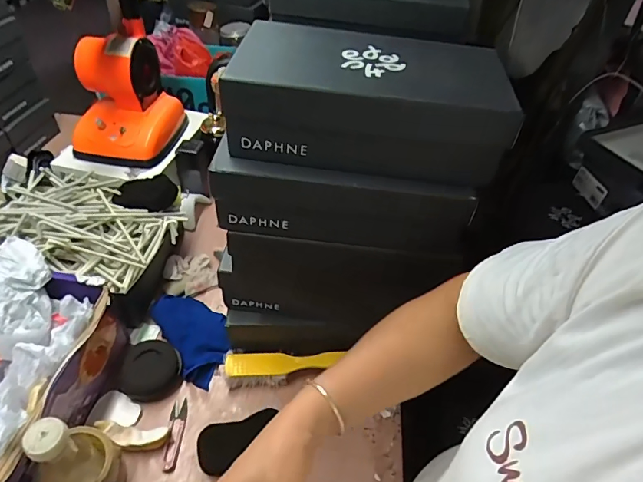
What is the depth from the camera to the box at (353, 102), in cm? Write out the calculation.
Opposite edges: (219, 85), (522, 123)
Actual size across the view ≈ 34.9 cm
Size in pixels = √((522 − 219)² + (123 − 85)²) = 305 px
Focal length ≈ 430 px
Depth = focal length × actual size / size in pixels = 430 × 34.9 / 305 = 49.2 cm
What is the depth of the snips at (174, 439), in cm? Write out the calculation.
Opposite edges: (184, 397), (169, 473)
Actual size across the view ≈ 11.3 cm
Size in pixels = √((184 − 169)² + (473 − 397)²) = 77 px
Depth = focal length × actual size / size in pixels = 430 × 11.3 / 77 = 63.1 cm
